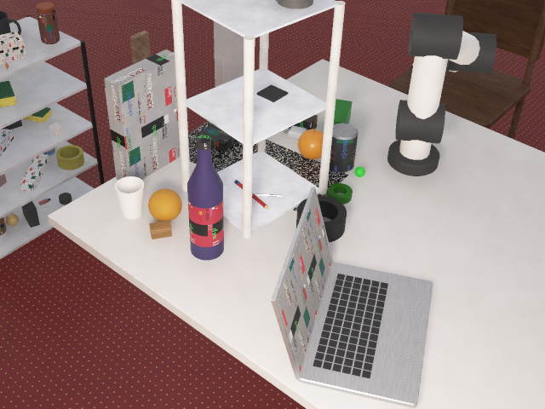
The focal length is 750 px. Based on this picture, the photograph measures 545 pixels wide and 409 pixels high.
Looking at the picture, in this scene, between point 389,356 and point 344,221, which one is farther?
point 344,221

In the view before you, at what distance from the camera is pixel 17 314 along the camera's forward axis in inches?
100.85

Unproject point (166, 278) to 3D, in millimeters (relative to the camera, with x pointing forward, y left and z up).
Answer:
(1631, 231, -160)

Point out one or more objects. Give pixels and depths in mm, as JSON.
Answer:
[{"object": "can", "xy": [343, 147], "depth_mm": 1895}, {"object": "box", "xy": [144, 116], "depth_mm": 1804}]

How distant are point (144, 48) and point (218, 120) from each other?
90.93 inches

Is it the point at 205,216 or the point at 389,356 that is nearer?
the point at 389,356

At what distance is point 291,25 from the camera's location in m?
4.348

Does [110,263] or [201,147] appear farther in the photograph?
[110,263]

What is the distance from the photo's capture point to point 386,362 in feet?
4.770

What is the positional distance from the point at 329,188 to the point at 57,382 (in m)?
1.122

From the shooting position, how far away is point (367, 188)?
1.901 m

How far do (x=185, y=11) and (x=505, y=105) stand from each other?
7.449 ft

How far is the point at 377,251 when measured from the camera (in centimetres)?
171.8

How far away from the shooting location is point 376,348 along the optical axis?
1.480 meters

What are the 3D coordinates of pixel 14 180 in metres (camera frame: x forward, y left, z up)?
(2.846, 0.978, 0.092)

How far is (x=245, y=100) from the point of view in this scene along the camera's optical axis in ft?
4.948

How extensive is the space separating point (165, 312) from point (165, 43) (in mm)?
1998

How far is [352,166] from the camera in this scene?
1949 millimetres
